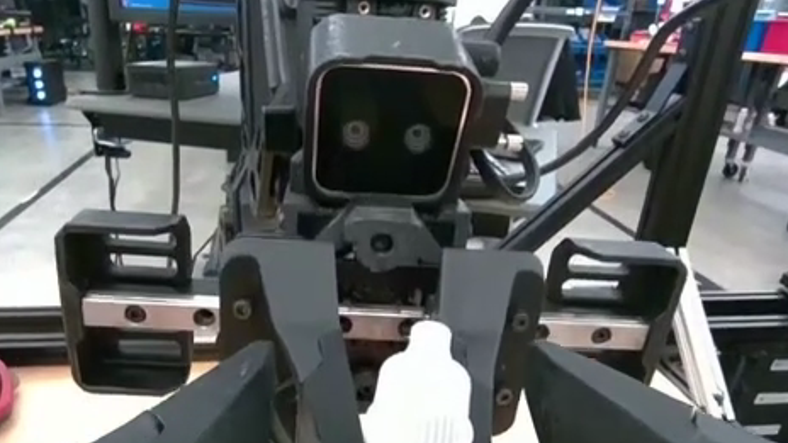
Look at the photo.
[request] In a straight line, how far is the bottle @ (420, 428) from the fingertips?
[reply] approximately 2.2 cm
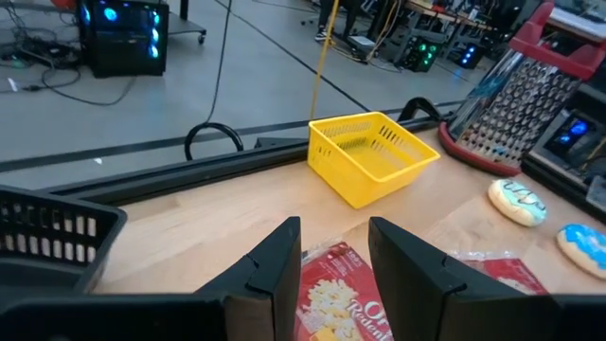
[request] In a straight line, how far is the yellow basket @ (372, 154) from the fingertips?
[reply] approximately 35.7 cm
